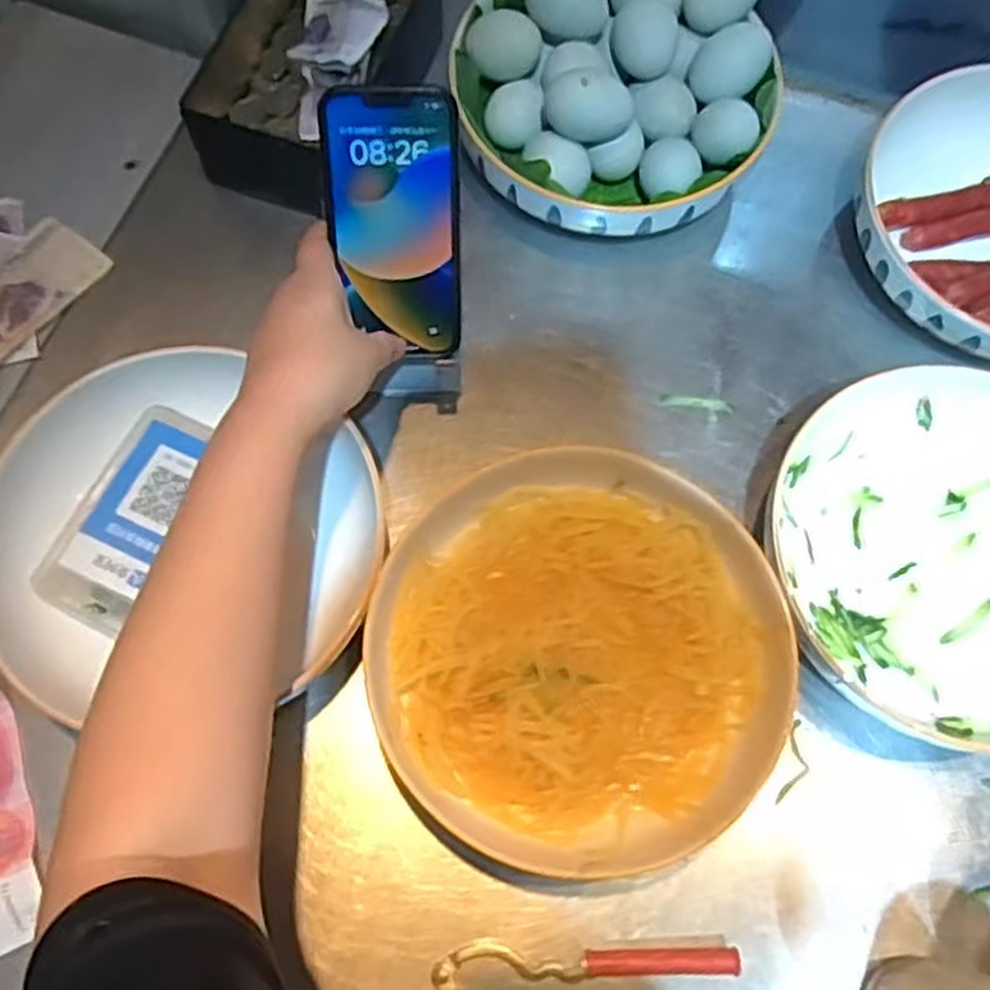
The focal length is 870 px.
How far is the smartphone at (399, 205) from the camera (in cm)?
49.2
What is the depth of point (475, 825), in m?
0.458
